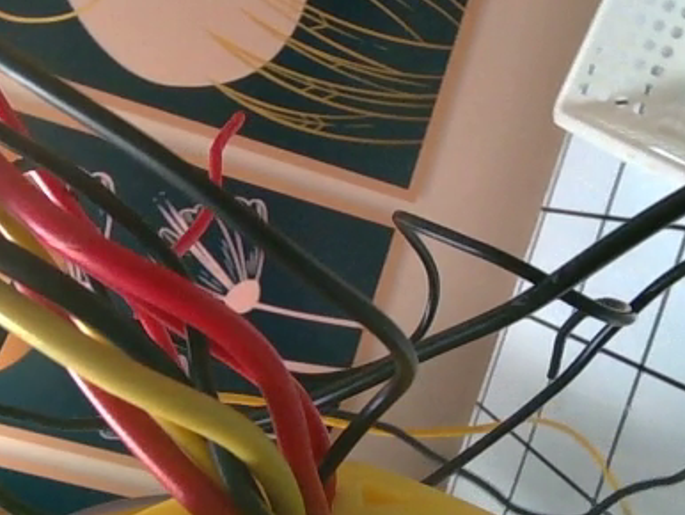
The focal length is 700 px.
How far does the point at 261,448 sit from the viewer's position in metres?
0.066

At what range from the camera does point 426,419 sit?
2.524ft

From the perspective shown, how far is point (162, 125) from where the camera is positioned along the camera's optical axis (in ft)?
2.246

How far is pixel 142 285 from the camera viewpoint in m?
0.066

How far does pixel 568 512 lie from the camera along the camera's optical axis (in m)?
0.527

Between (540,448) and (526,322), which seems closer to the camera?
(540,448)

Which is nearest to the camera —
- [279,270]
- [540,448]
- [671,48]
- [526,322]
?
[671,48]

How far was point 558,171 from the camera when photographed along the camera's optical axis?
68.3 centimetres

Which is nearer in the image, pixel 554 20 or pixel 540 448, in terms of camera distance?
pixel 540 448

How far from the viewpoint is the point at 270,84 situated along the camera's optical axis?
703 millimetres

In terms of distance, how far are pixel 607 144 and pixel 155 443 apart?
44.5 centimetres

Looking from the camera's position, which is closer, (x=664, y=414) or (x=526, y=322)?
(x=664, y=414)

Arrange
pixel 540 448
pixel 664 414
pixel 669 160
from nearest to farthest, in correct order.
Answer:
pixel 669 160 → pixel 664 414 → pixel 540 448

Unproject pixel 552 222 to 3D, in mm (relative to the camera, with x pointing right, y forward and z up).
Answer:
(193, 663, 32)

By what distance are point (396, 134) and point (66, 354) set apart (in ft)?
2.274

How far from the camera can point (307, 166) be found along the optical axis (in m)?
0.720

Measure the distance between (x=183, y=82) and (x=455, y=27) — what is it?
287 mm

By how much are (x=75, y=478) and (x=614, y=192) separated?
58.4cm

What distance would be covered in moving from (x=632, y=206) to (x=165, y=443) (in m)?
0.550

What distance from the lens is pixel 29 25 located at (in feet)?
2.121

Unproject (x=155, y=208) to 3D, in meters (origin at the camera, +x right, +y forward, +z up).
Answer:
(-0.188, 0.691, 0.049)

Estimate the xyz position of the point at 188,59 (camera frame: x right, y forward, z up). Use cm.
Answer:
(-15.3, 68.3, 19.7)

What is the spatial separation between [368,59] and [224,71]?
0.486 ft
